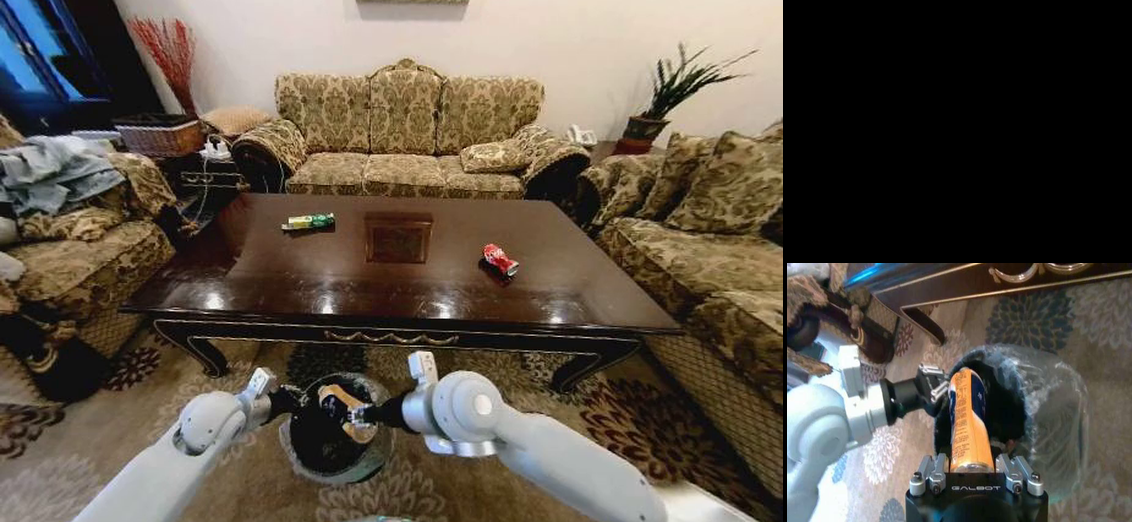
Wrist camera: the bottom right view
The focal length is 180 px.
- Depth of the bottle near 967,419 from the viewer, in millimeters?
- 205mm
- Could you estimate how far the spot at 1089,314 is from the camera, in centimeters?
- 63.4cm
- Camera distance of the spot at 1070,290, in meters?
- 0.692m
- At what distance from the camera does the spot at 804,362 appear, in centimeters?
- 98.6cm
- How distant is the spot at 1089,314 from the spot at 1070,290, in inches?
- 4.5in
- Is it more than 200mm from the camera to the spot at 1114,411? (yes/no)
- yes
